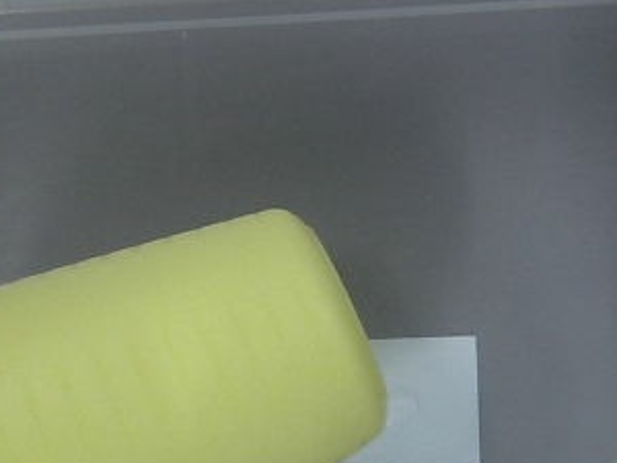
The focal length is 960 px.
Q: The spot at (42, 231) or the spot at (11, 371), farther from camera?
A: the spot at (42, 231)
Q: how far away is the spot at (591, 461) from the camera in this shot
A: 24.9 centimetres
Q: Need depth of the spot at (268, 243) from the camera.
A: 19.8 centimetres
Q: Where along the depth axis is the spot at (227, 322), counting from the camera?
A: 19.0 centimetres
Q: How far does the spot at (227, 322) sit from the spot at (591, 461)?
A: 11.7 centimetres
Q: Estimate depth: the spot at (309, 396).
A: 19.2 centimetres
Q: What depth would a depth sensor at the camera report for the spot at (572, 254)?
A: 24.8 centimetres
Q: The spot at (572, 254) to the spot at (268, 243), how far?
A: 9.3 centimetres
